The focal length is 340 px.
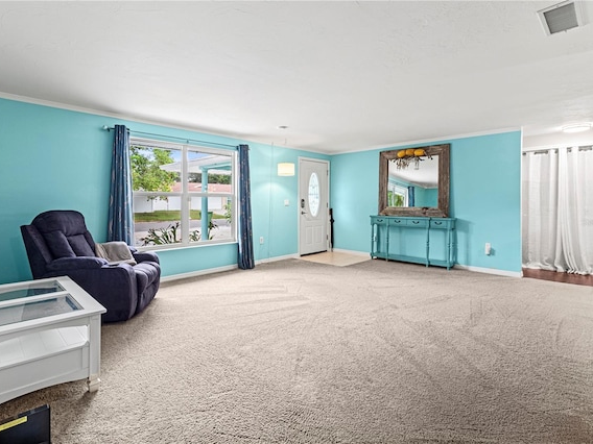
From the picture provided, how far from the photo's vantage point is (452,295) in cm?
423

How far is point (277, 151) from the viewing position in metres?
6.52

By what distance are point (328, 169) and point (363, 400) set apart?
6.08 m

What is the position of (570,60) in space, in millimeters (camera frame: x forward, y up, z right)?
(2802, 1289, 2186)

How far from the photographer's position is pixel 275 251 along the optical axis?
21.5 ft

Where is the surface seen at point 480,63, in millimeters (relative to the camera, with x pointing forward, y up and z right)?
(2795, 1281, 1478)

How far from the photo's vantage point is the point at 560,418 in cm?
189

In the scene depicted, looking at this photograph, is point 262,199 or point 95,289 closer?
point 95,289

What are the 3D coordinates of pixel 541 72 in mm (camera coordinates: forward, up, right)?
(3029, 1298, 2116)

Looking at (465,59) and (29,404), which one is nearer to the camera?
(29,404)

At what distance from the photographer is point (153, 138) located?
4.69 meters

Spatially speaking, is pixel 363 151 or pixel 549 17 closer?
pixel 549 17

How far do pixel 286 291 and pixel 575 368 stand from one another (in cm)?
282

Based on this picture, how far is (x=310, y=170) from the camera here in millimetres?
7304

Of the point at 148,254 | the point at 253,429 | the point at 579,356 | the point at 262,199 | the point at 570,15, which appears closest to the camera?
the point at 253,429

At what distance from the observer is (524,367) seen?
2.44m

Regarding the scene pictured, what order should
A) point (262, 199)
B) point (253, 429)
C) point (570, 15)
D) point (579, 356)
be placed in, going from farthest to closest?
point (262, 199)
point (579, 356)
point (570, 15)
point (253, 429)

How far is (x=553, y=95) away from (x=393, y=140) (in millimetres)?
2686

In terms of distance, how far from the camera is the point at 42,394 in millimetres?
2022

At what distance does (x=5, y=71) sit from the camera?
2.90 meters

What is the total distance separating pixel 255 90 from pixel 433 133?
348 cm

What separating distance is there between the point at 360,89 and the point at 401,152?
3.25 metres

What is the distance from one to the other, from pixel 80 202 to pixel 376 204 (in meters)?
5.11
